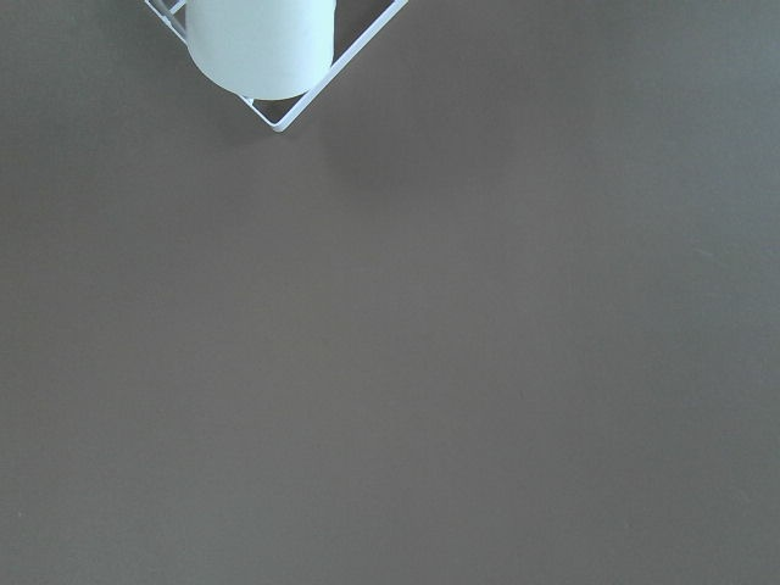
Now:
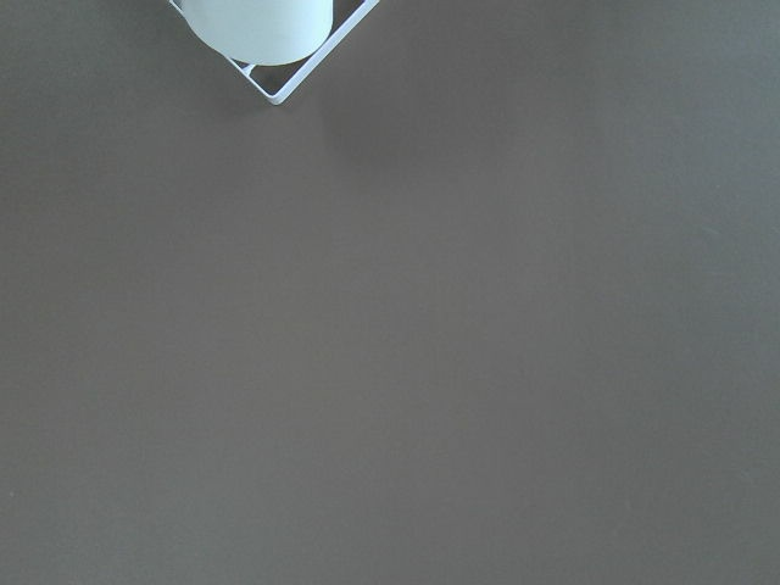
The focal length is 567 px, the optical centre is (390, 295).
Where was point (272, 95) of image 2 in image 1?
[274, 123]
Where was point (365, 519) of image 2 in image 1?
[366, 540]
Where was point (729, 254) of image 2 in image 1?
[725, 277]
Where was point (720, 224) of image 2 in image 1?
[716, 248]
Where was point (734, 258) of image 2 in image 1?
[730, 282]
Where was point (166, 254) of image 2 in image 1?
[170, 279]
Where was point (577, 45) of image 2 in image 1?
[573, 72]
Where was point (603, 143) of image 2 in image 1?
[600, 168]
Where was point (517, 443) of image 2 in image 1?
[516, 464]
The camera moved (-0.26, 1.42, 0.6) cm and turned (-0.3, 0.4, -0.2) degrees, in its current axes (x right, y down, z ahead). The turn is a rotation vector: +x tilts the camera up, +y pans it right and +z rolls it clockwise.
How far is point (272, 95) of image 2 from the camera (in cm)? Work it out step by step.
In image 1: (274, 123)
Lens distortion: small
Without the rotation = (274, 123) rotated by (0.3, -0.4, 0.2) degrees = (270, 119)
Parallax in y = 119 − 95 = 24 px
Pixels from centre = 119 − 295 = -176 px
Depth = (focal length × move down − pixels from centre × move ahead) / parallax = (567 × 1.42 − (-176) × 0.6) / 24 = (805.14 − (-105.6)) / 24 = 910.74 / 24 = 37.9 cm
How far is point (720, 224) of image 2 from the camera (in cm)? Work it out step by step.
In image 1: (716, 248)
Lens distortion: small
Without the rotation = (716, 248) rotated by (0.3, -0.4, 0.2) degrees = (711, 246)
Parallax in y = 246 − 224 = 22 px
Pixels from centre = 246 − 295 = -49 px
Depth = (focal length × move down − pixels from centre × move ahead) / parallax = (567 × 1.42 − (-49) × 0.6) / 22 = (805.14 − (-29.4)) / 22 = 834.54 / 22 = 37.9 cm
